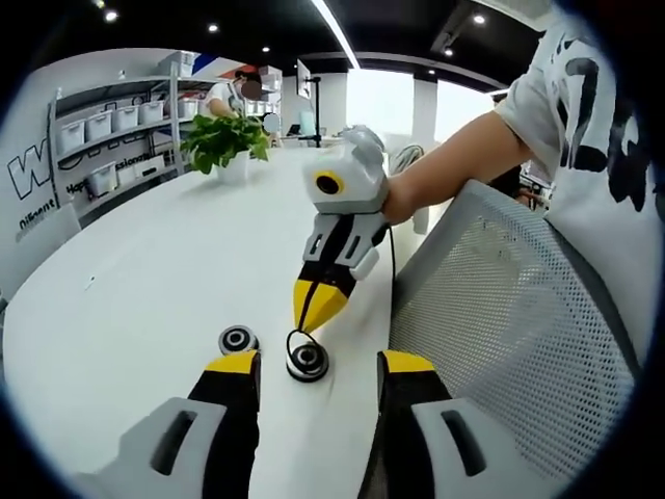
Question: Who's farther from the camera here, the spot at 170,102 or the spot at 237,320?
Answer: spot at 170,102

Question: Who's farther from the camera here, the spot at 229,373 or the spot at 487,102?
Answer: spot at 487,102

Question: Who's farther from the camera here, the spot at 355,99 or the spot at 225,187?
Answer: spot at 355,99

